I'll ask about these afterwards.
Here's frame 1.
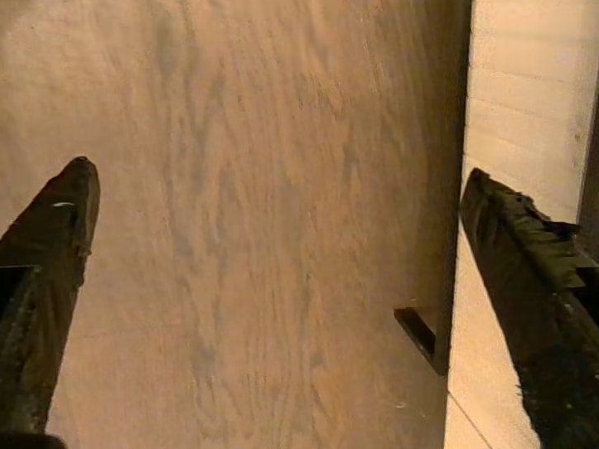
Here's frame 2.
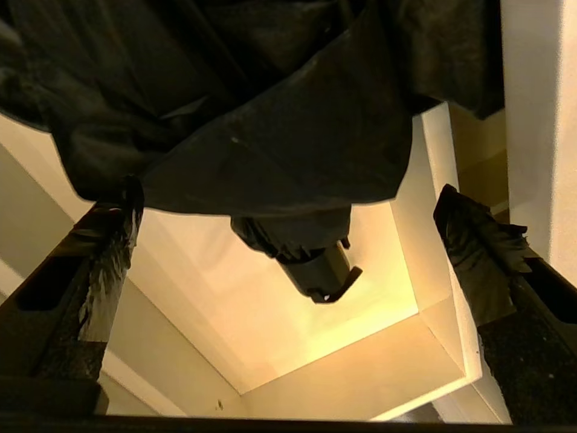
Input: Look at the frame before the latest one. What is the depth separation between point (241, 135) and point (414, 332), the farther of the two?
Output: 0.073 metres.
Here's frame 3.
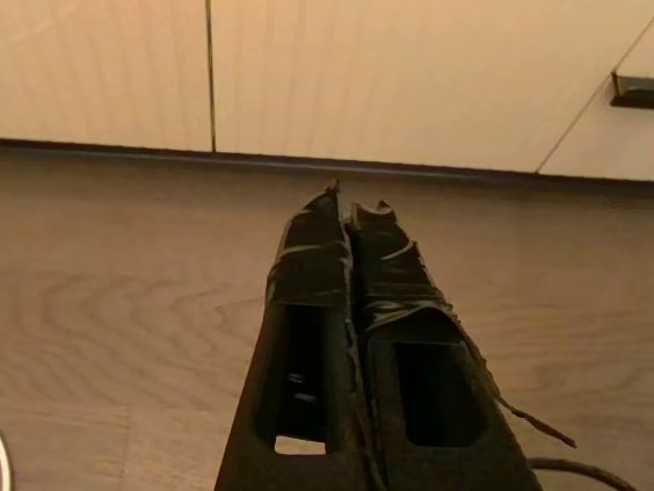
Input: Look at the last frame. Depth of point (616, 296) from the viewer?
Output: 0.827 metres.
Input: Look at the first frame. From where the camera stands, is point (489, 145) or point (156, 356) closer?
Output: Point (489, 145).
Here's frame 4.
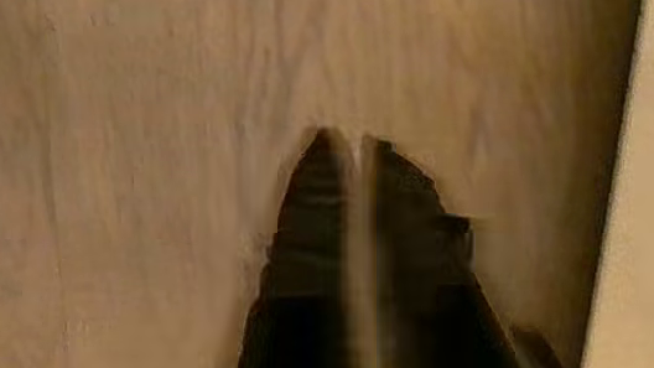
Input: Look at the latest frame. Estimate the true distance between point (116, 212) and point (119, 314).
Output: 0.082 metres.
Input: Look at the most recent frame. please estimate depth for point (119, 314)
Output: 0.585 metres.
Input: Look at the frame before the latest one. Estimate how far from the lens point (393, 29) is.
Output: 0.535 metres.
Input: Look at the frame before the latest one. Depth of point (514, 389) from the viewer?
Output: 0.769 metres.
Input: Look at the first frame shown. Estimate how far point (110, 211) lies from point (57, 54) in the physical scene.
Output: 0.142 metres.
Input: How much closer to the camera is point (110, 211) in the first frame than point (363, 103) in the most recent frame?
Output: 0.097 metres.
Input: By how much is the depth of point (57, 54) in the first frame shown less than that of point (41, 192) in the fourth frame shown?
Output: 0.134 metres.
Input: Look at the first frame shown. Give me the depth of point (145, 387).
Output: 0.542 metres.
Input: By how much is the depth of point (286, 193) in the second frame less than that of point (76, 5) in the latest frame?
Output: 0.372 metres.
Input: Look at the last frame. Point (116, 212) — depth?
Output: 0.558 metres.
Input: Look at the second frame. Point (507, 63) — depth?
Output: 0.109 metres.
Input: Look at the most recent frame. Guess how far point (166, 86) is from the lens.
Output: 0.535 metres.
